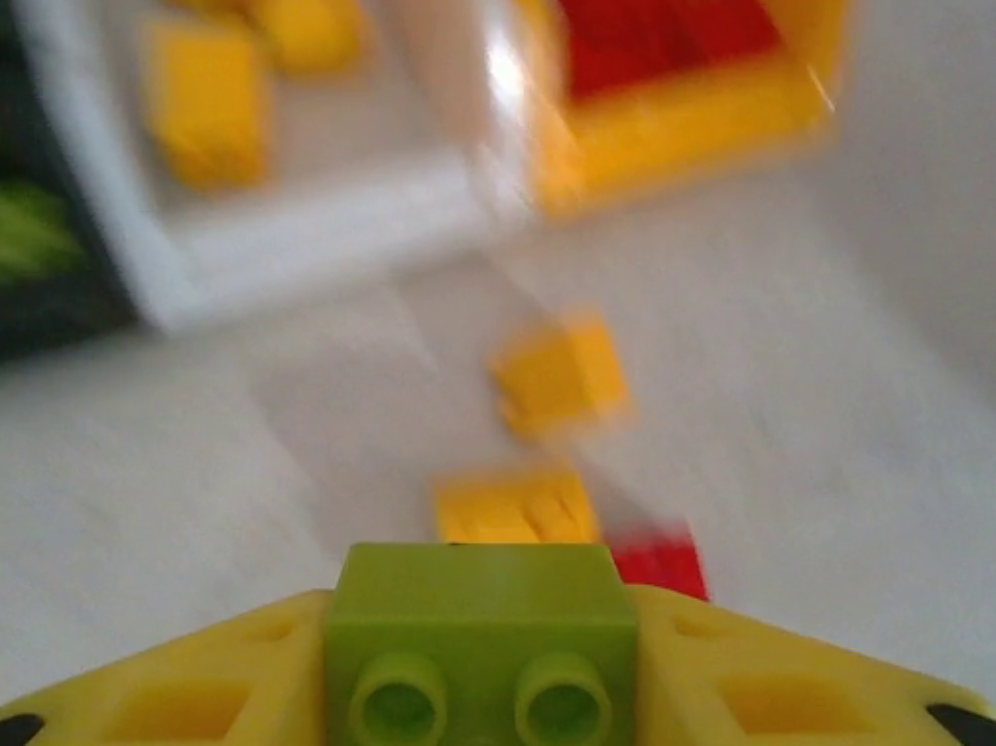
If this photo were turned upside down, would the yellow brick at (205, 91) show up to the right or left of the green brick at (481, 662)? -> right
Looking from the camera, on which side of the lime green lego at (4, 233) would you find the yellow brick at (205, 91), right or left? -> right
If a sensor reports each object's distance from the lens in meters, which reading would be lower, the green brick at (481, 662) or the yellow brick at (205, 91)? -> the green brick
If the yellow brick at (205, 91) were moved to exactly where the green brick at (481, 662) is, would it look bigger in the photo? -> yes
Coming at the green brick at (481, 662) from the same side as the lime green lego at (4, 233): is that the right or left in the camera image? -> left
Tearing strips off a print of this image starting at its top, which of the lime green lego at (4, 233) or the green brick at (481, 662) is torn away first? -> the lime green lego
